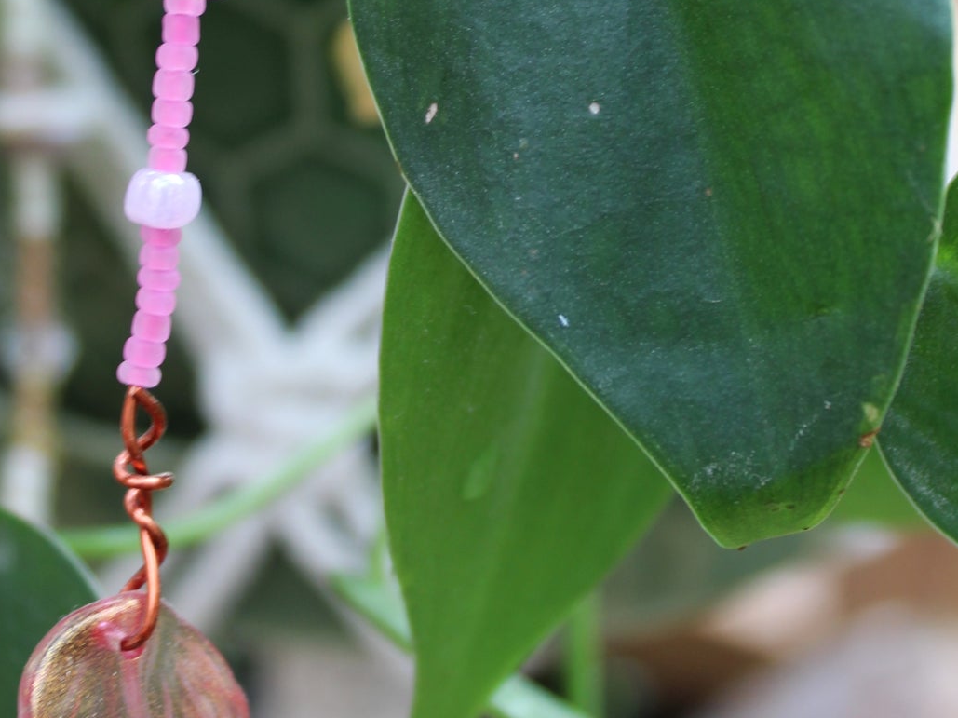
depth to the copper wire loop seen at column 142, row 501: 14.8 cm
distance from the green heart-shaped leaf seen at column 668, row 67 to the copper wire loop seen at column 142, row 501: 4.0 cm
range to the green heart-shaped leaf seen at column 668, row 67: 13.8 cm
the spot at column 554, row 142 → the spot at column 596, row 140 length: 0.2 cm
